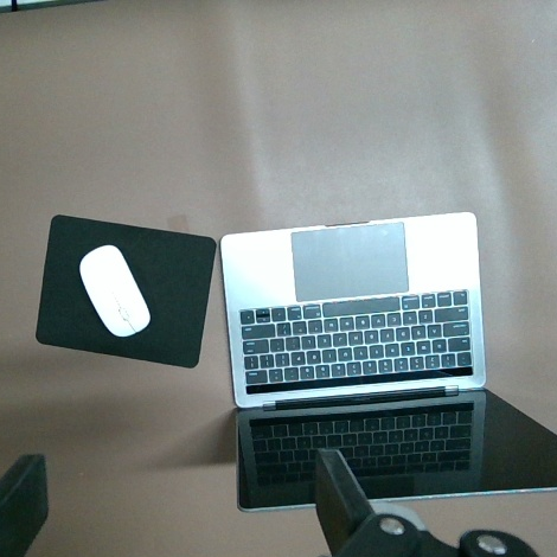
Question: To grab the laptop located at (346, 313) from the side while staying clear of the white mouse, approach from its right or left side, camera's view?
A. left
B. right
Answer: B

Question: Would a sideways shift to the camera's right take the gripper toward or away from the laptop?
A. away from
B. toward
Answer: B

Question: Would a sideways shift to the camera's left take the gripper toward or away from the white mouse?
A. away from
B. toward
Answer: B

